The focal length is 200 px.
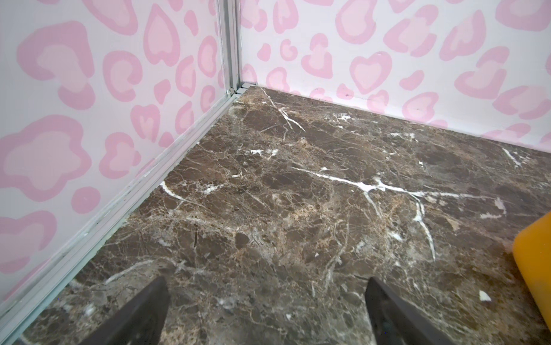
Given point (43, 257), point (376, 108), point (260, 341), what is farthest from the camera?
point (376, 108)

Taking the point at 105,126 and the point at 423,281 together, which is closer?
the point at 423,281

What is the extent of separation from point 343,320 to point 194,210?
0.18 metres

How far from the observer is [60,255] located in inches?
8.91

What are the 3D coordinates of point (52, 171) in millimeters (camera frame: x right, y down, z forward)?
(-244, -1, 207)

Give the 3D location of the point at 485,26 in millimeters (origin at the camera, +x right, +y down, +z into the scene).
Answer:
(318, -207, 319)

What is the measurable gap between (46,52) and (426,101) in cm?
55.8

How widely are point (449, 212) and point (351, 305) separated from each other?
0.18m

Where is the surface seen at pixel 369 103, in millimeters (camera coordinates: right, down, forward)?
(200, -138, 437)

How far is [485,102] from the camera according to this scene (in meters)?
0.38

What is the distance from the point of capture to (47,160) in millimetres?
201

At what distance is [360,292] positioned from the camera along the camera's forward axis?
0.631 feet

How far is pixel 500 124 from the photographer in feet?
1.28

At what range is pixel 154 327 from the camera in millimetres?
81

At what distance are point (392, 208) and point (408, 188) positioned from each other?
0.153 ft

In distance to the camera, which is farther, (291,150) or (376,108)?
(376,108)

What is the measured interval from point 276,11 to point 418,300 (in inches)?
18.35

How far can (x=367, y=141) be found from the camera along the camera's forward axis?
0.35 m

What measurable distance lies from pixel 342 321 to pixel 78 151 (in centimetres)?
32.8

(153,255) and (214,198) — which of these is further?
(214,198)

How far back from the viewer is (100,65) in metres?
0.23

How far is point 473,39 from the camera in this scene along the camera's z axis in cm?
33.2

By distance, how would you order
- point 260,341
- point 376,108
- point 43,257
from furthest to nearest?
point 376,108
point 43,257
point 260,341
